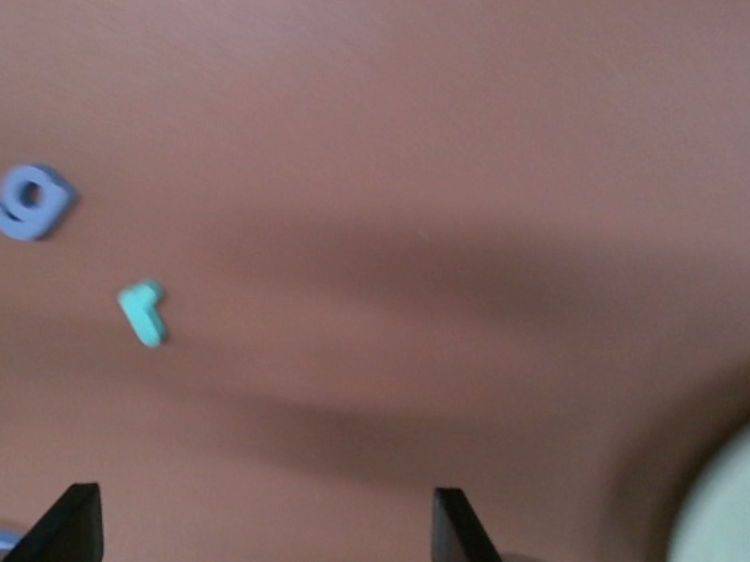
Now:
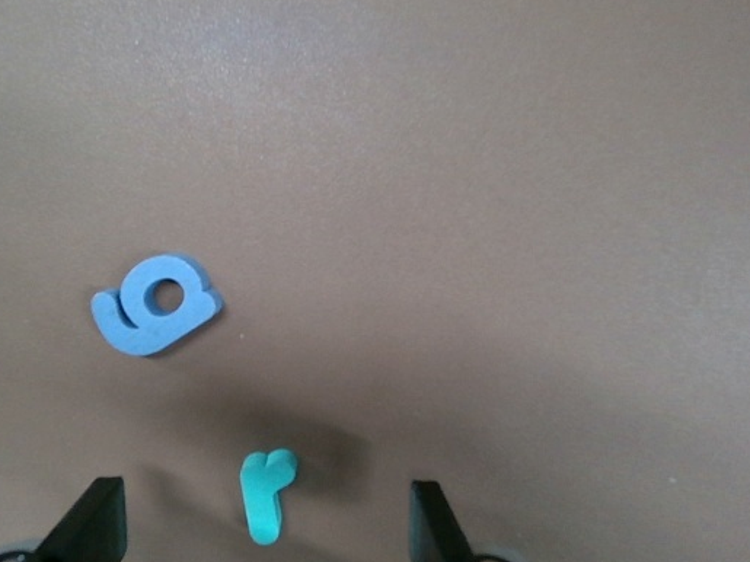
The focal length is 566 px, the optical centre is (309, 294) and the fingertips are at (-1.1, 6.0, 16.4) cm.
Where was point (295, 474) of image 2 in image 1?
[157, 293]
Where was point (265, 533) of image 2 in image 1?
[151, 338]
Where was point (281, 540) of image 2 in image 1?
[169, 342]
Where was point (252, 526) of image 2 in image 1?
[140, 335]
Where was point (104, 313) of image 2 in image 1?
out of view
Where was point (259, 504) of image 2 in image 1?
[141, 319]
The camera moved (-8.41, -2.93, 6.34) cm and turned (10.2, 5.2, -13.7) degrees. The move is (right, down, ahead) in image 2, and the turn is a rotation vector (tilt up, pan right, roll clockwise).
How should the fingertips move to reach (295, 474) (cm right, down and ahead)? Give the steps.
Same point in image 1: (157, 293)
Lens distortion: small
Without the rotation = (157, 293) rotated by (-10.2, -5.2, 13.7) degrees = (91, 351)
Parallax in x = 91 - 295 = -204 px
Pixels from centre = 91 - 309 = -218 px
Depth = (focal length * move right - pixels from centre * move ahead) / parallax = (566 * (-8.41) - (-218) * 6.34) / (-204) = (-4760.06 - (-1382.12)) / (-204) = -3377.94 / (-204) = 16.6 cm
Right of the camera = (x - centre x) * depth / focal length = (295 - 309) * 16.6 / 566 = -0.4 cm
Down from the camera = (y - centre y) * depth / focal length = (474 - 294) * 16.6 / 566 = 5.3 cm
Offset = (right, down, depth) - fingertips = (-0.4, 5.3, 16.6) - (-1.1, 6.0, 16.4) = (0.7, -0.7, 0.2) cm
Is that point where the fingertips would close? yes
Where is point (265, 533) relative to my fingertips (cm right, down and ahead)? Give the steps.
Same point in image 1: (151, 338)
Lens distortion: small
Without the rotation = (151, 338) rotated by (-10.2, -5.2, 13.7) degrees = (71, 396)
Parallax in x = 71 - 265 = -194 px
Pixels from centre = 71 - 309 = -238 px
Depth = (focal length * move right - pixels from centre * move ahead) / parallax = (566 * (-8.41) - (-238) * 6.34) / (-194) = (-4760.06 - (-1508.92)) / (-194) = -3251.14 / (-194) = 16.8 cm
Right of the camera = (x - centre x) * depth / focal length = (265 - 309) * 16.8 / 566 = -1.3 cm
Down from the camera = (y - centre y) * depth / focal length = (533 - 294) * 16.8 / 566 = 7.1 cm
Offset = (right, down, depth) - fingertips = (-1.3, 7.1, 16.8) - (-1.1, 6.0, 16.4) = (-0.2, 1.1, 0.4) cm
Is that point where the fingertips would close? maybe
